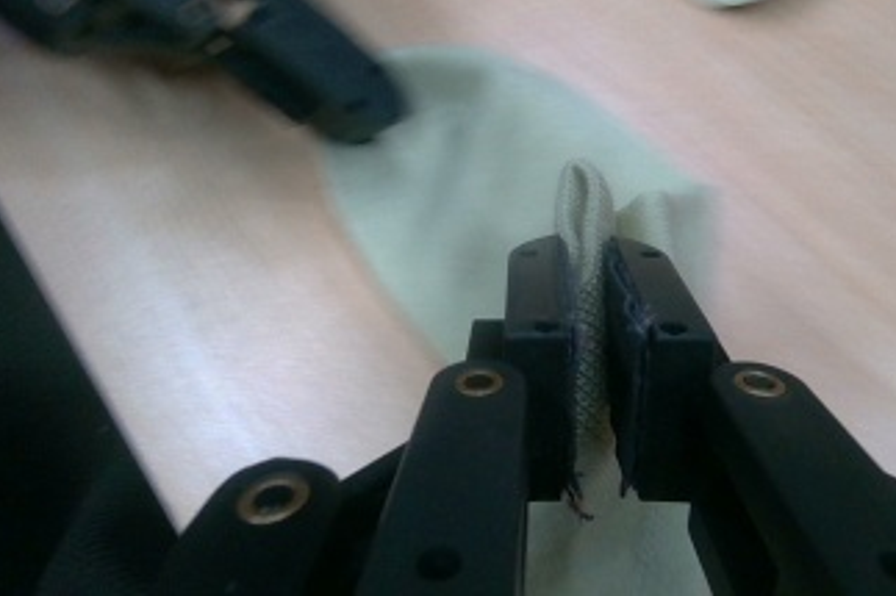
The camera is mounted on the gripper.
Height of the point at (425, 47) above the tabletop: 0.000 m
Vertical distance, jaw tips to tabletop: 0.031 m
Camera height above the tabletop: 0.137 m
